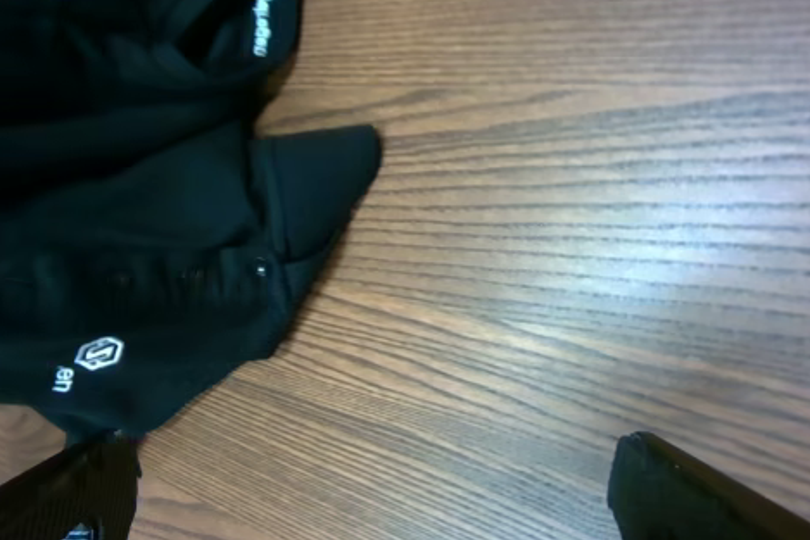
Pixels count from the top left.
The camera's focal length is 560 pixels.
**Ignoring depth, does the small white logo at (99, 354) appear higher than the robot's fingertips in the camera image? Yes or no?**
yes

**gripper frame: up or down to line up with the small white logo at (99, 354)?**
down

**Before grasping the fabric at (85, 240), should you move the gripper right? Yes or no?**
no

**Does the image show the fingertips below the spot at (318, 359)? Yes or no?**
yes

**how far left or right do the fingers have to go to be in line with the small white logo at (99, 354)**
left: 0.162 metres

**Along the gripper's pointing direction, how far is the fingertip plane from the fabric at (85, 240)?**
0.232 metres

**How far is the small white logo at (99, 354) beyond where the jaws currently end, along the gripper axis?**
0.200 metres

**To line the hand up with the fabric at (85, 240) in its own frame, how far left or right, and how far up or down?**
left: 0.173 metres, down: 0.059 metres

